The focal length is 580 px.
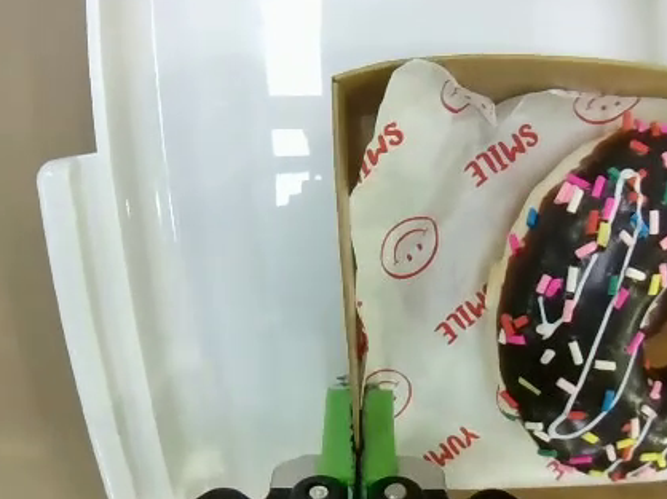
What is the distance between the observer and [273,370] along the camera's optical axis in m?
0.158

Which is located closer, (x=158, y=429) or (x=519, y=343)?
(x=519, y=343)

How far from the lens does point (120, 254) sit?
13.5 cm

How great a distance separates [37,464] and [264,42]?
0.158 metres

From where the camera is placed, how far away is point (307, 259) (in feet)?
0.496

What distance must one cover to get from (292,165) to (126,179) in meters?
0.042

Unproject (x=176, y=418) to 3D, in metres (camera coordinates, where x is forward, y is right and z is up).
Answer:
(0.155, -0.044, -0.047)

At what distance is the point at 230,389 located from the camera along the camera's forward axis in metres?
0.158

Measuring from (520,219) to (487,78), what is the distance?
35 mm

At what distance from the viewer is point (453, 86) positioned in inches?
5.23

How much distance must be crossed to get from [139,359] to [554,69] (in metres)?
0.124

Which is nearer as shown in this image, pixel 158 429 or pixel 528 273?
pixel 528 273

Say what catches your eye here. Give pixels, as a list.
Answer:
- cardboard tray [343, 187]

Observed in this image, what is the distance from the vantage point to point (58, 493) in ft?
0.585

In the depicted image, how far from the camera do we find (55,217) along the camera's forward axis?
5.04 inches

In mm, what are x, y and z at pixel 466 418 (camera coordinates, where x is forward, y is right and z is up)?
(154, 37, -47)

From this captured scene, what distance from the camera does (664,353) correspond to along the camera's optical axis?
129 mm
